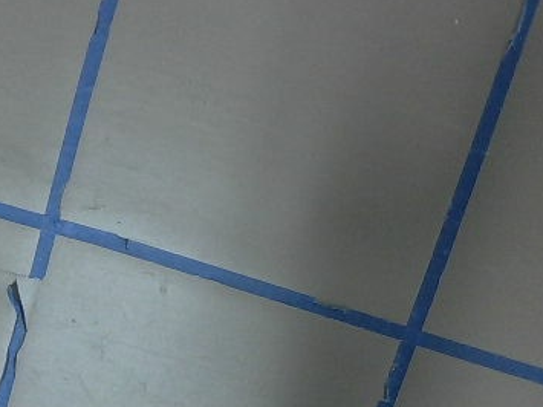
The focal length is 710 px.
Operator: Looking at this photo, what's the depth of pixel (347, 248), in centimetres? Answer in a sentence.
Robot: The camera is separated from pixel (347, 248) by 45 cm.
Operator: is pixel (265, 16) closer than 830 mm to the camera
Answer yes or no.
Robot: yes
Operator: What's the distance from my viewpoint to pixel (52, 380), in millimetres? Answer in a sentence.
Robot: Measured from the camera, pixel (52, 380) is 456 mm away.
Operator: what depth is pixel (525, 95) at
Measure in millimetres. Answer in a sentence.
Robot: Looking through the camera, pixel (525, 95) is about 448 mm away.
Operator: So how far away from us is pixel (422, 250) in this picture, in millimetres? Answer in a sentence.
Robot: The distance between the lens and pixel (422, 250) is 454 mm.
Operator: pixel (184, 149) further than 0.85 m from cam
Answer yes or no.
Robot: no
